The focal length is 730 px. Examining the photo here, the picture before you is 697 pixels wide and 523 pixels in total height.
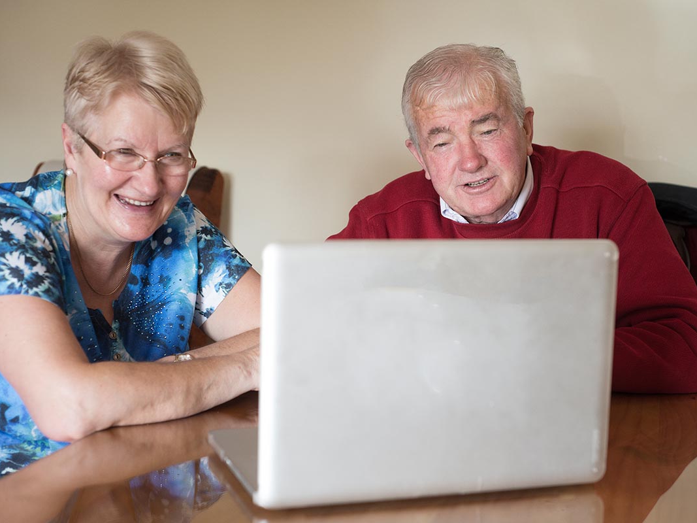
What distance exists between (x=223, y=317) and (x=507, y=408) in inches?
37.4

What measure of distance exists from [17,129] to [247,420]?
263cm

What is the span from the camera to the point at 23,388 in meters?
1.04

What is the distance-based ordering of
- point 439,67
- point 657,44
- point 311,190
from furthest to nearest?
point 311,190 → point 657,44 → point 439,67

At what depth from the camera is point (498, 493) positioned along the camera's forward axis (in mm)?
773

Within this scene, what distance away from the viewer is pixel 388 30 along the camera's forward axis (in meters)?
2.89

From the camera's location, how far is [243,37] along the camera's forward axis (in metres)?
3.11

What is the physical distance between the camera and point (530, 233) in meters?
1.78

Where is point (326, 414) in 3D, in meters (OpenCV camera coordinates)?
(-0.02, 0.14, 0.69)

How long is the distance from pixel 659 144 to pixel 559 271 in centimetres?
197

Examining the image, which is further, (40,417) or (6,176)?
(6,176)

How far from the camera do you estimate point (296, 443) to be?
68 cm

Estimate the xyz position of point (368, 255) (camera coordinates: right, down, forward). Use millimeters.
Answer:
(19, -6, 679)

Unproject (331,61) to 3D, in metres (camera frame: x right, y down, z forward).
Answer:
(-0.07, -0.82, 3.01)

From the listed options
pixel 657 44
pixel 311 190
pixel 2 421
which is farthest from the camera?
pixel 311 190

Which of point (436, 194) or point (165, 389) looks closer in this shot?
point (165, 389)

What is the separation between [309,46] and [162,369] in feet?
7.29

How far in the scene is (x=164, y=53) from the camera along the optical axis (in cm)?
136

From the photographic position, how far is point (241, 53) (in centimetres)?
311

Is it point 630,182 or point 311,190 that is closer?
point 630,182

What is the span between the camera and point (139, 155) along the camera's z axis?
136cm

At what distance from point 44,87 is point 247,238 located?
1110 millimetres

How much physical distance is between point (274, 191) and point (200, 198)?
0.31m
